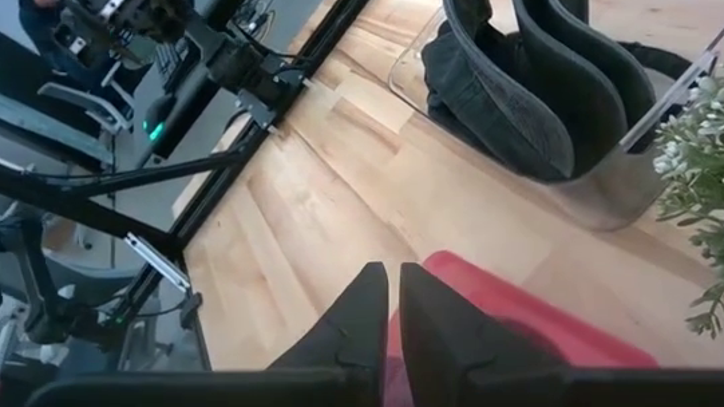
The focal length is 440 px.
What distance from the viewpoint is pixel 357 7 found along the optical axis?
2.628 ft

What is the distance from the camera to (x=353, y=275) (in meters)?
0.520

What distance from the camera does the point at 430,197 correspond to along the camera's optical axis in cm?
49.3

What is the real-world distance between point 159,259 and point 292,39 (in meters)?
0.527

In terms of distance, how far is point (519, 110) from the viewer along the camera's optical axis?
0.938 feet

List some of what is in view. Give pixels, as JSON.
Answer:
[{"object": "person", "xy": [43, 12]}]

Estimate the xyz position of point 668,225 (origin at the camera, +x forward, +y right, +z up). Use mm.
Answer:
(326, 229, -17)

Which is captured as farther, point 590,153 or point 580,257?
point 580,257

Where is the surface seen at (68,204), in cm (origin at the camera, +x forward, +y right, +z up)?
(72.3, -49.9, -0.1)

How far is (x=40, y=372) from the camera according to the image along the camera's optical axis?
197.6 cm

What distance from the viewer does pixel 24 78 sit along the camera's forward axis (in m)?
4.016

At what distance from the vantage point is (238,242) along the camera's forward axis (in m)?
0.730

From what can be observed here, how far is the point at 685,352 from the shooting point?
0.288m

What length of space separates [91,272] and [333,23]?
1435 mm

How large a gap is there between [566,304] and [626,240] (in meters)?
0.068

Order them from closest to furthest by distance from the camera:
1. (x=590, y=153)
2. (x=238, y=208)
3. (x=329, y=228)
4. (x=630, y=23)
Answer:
(x=590, y=153)
(x=630, y=23)
(x=329, y=228)
(x=238, y=208)

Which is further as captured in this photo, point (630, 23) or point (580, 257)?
point (630, 23)

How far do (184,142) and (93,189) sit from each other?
421 mm
